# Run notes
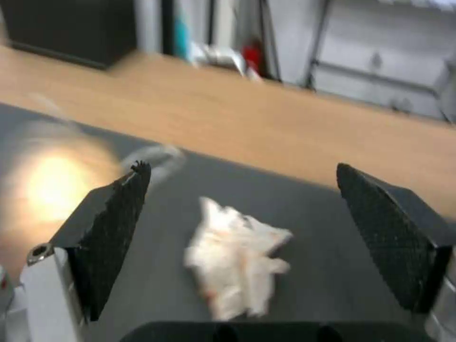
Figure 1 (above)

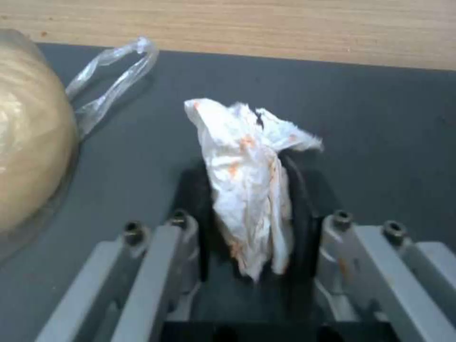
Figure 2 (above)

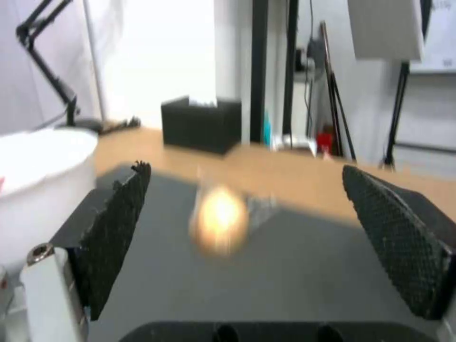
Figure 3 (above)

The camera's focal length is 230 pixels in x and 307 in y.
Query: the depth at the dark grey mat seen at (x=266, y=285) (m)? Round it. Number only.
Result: 0.28
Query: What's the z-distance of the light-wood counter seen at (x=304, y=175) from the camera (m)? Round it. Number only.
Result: 0.52
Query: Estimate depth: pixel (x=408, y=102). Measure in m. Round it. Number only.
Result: 2.24
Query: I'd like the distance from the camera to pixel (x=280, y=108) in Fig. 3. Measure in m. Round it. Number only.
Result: 1.41
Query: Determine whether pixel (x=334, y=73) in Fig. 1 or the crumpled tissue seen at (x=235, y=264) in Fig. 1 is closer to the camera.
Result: crumpled tissue seen at (x=235, y=264) in Fig. 1
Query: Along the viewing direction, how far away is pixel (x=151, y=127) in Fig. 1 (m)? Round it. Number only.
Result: 0.29
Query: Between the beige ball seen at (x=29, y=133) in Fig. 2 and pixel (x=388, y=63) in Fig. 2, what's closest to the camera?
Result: beige ball seen at (x=29, y=133) in Fig. 2
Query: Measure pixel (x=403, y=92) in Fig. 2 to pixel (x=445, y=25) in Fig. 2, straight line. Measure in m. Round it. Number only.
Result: 0.12
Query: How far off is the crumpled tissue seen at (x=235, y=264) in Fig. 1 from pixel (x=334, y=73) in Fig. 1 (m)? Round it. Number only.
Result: 2.73
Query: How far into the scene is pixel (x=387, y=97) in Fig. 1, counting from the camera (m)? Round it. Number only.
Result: 2.50
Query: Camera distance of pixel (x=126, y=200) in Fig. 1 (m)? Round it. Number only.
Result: 0.10
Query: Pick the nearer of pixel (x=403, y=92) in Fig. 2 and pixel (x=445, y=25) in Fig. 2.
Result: pixel (x=403, y=92) in Fig. 2
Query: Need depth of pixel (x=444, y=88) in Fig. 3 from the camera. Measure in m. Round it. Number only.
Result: 2.10
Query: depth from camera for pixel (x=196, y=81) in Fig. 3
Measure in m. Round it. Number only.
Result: 0.73
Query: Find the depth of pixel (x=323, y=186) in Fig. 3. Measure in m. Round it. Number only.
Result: 0.48
